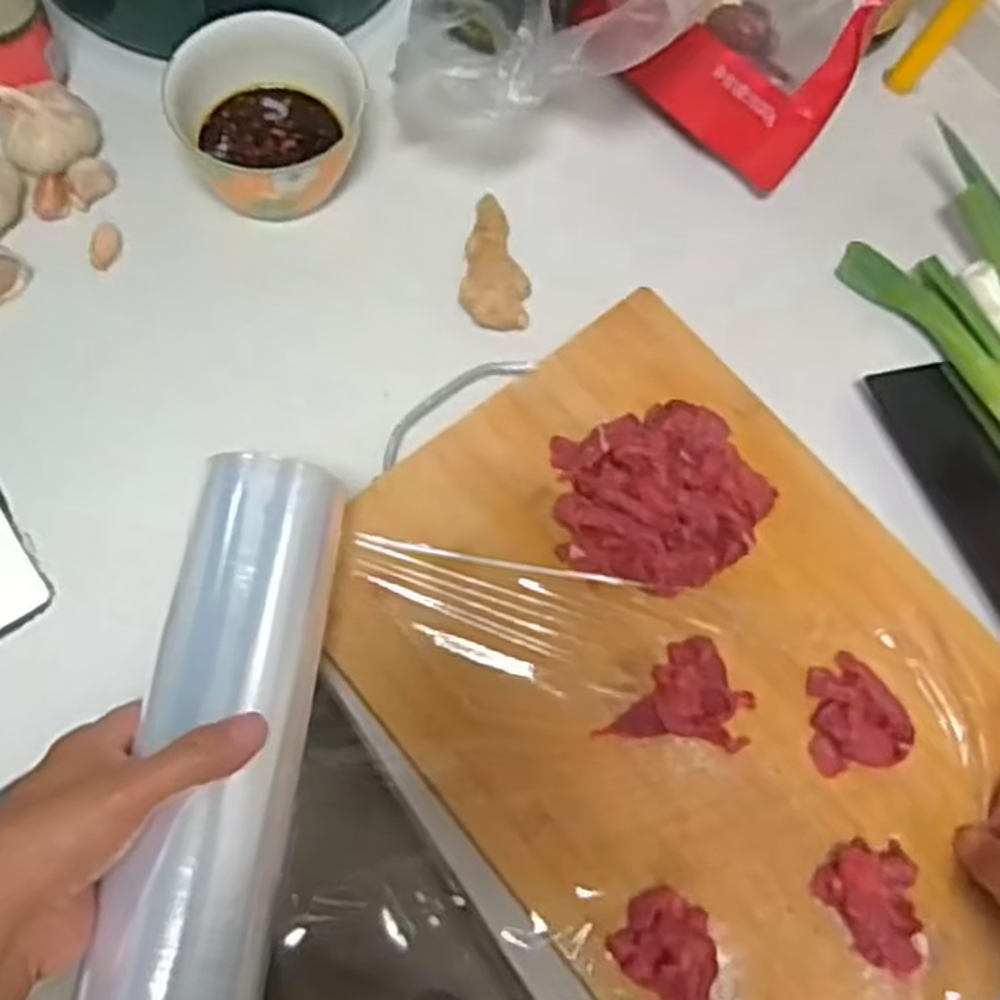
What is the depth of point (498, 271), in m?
0.559
